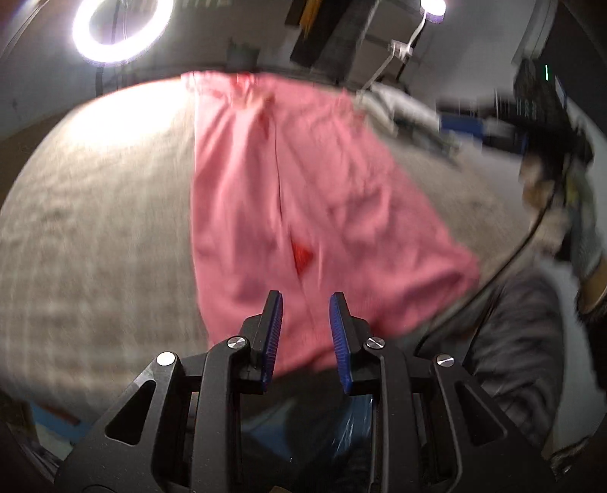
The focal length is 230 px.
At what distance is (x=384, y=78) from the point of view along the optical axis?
3.597ft

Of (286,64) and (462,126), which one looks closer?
(462,126)

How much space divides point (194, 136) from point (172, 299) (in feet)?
0.720

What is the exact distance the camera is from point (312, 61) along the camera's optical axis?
87.5 centimetres

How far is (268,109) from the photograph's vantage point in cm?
34.0

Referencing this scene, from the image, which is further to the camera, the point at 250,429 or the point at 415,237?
the point at 415,237

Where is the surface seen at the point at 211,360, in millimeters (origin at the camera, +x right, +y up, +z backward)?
(-30, -39, -67)

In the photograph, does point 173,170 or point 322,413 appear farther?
point 173,170

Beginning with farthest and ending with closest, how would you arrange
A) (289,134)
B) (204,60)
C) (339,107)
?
(204,60) → (339,107) → (289,134)

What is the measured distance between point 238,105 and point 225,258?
0.935ft

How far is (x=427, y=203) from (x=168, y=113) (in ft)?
1.389

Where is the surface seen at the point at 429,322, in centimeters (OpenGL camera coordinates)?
(12.1, -7.6, -19.3)

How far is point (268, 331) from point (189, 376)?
1.40 inches

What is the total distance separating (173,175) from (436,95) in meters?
1.626

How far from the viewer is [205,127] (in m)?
0.273

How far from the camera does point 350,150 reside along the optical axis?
12.58 inches

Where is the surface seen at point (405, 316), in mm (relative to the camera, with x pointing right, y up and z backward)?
(92, -66, -190)

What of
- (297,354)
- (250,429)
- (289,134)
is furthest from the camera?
(289,134)

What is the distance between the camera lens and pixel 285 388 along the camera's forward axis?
143 millimetres

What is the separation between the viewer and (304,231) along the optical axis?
21.3cm

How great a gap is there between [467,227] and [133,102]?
2.069 ft

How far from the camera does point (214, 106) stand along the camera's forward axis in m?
0.313

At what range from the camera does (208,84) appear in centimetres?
36.5
